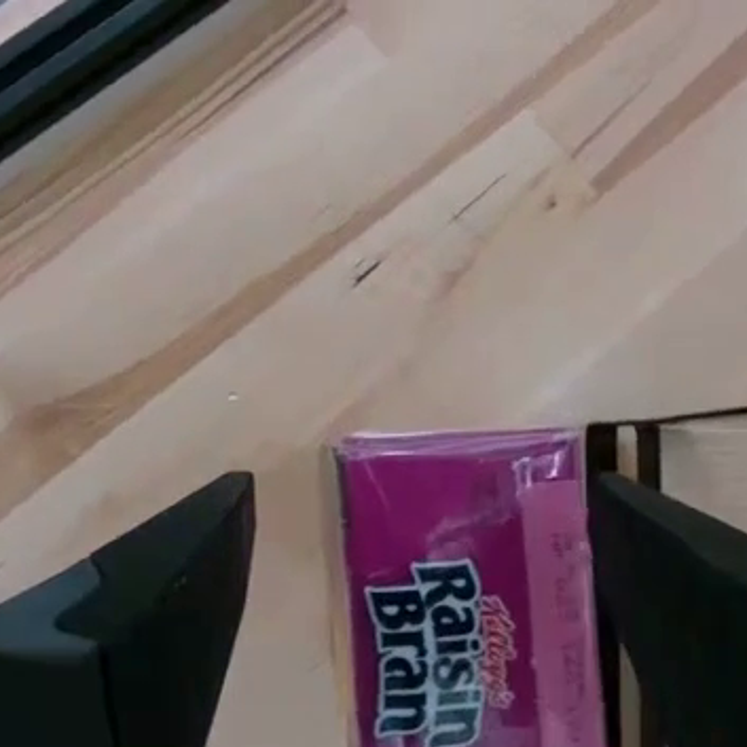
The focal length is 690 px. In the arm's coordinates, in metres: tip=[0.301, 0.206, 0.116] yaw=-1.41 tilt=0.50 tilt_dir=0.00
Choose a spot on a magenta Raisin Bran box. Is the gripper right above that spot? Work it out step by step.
Magenta Raisin Bran box: pixel (475, 657)
Spot straight below the gripper: (427, 505)
Offset right in the picture ~ 0.008 m
Offset up in the picture ~ -0.026 m
Picture right, in the arm's axes = (cos(yaw), sin(yaw)) = (cos(-1.41), sin(-1.41)) = (0.160, -0.987)
Picture up, in the arm's axes = (-sin(yaw), cos(yaw)) = (0.987, 0.160)
Move = offset right * picture right + offset up * picture up = 0.008 * (0.160, -0.987) + (-0.026) * (0.987, 0.160) = (-0.024, -0.012) m
Goal = tip + move = (0.301, 0.206) + (-0.024, -0.012) = (0.277, 0.194) m
Length of the move = sqrt((-0.024)**2 + (-0.012)**2) = 0.027 m
Lined up (within 0.02 m)? 0.027 >= 0.02, so no
